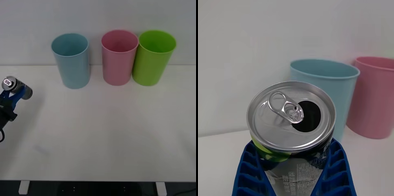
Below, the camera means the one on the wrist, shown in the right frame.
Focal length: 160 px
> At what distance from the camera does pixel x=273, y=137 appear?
approximately 9.8 centimetres
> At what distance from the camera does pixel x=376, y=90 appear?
approximately 43.5 centimetres
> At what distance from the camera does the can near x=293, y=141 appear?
approximately 9.5 centimetres
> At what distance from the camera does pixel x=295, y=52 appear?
approximately 44.9 centimetres
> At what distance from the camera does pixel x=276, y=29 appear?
approximately 40.7 centimetres
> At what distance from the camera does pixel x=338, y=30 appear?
approximately 46.3 centimetres
